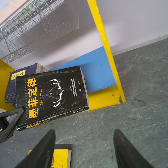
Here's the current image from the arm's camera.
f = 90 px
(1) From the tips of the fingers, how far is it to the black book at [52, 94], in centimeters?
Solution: 22.4
